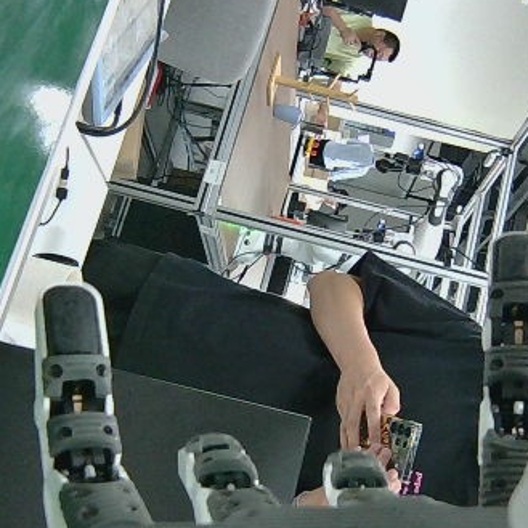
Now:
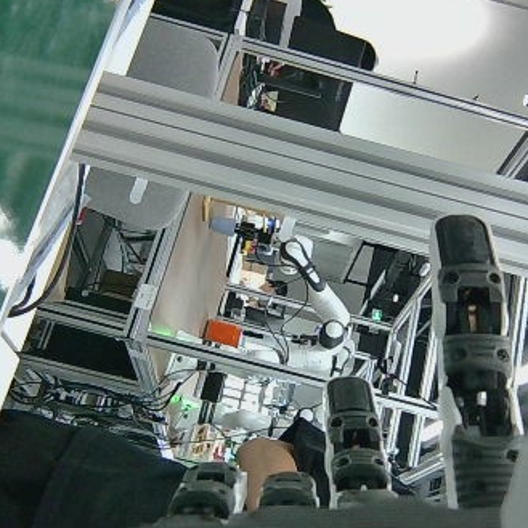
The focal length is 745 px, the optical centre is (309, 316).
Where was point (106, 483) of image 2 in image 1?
[190, 298]
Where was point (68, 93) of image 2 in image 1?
out of view
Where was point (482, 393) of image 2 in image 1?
moved
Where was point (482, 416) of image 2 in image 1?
moved
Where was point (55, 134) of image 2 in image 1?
out of view
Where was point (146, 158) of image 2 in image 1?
out of view
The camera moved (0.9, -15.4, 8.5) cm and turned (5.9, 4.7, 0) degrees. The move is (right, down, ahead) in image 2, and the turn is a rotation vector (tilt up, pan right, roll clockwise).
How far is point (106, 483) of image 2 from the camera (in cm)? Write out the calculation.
Same point in image 1: (190, 298)
Lens distortion: small
Without the rotation = (190, 298) rotated by (-5.9, -4.7, 0) degrees = (126, 375)
Disparity in y = 375 - 483 = -108 px
Pixels from centre = 375 - 316 = 59 px
Depth = (focal length × move down - pixels from centre × move ahead) / disparity = (745 × (-15.4) - 59 × 8.5) / (-108) = (-11473 - 501.5) / (-108) = -11974.5 / (-108) = 110.9 cm
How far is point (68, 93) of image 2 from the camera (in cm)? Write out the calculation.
Same point in image 1: out of view, so can't triangulate
Depth by eye ≈ 26.5 cm
